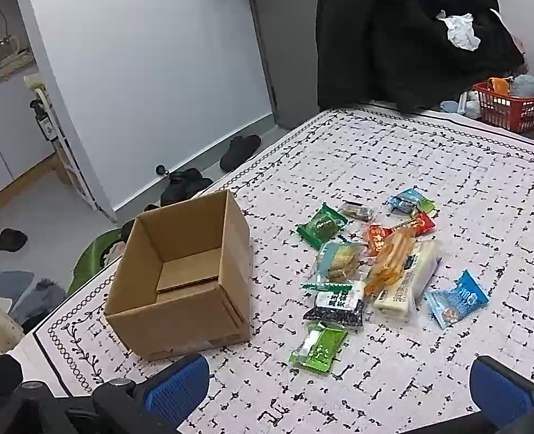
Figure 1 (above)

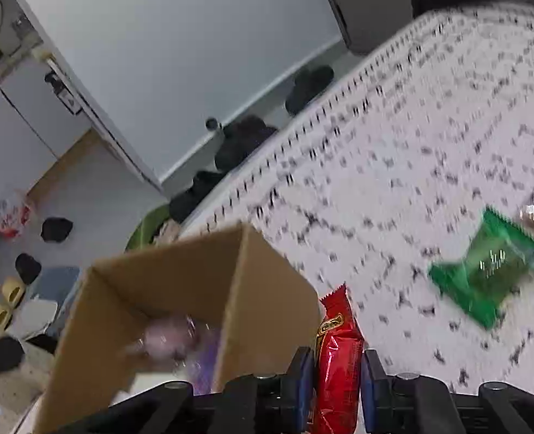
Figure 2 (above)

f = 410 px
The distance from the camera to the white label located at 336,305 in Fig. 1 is 0.44 meters.
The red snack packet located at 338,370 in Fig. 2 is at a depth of 0.12 meters.
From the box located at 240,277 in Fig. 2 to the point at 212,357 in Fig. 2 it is 0.07 meters.
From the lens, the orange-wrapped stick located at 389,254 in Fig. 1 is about 0.45 meters away.
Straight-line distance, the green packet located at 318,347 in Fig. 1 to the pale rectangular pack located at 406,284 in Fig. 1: 0.12 meters.
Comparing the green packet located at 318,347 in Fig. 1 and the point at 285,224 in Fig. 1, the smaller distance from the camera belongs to the green packet located at 318,347 in Fig. 1.
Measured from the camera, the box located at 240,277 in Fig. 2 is 0.19 meters away.
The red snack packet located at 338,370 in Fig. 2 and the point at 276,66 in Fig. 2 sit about 1.44 meters from each other.
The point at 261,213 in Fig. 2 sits 0.37 meters from the camera.
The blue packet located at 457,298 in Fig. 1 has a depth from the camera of 0.40 meters.
